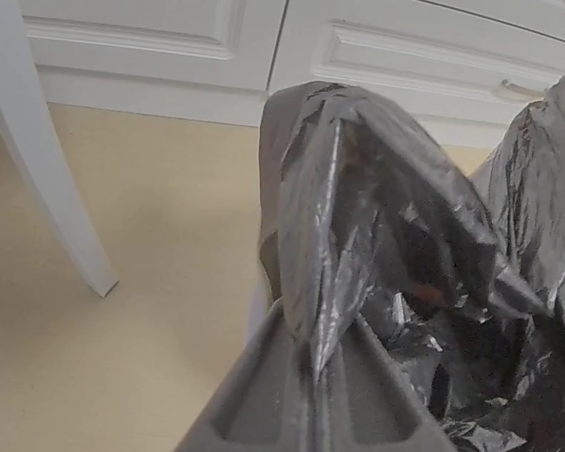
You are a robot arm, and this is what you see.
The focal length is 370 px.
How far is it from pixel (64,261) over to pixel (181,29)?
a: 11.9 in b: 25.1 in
a: 11.9 in
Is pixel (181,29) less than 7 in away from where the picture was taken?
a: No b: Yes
a: No
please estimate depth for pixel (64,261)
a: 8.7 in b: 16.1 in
b: 16.1 in
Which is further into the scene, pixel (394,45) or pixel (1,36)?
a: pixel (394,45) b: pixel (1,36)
a: pixel (394,45)
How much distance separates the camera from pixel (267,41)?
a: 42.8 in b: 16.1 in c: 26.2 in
b: 16.1 in
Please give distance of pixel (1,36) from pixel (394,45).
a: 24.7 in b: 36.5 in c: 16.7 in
c: 16.7 in
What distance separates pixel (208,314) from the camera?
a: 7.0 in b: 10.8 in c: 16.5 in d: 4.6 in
c: 16.5 in
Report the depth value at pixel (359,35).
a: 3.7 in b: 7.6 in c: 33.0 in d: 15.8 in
d: 15.8 in
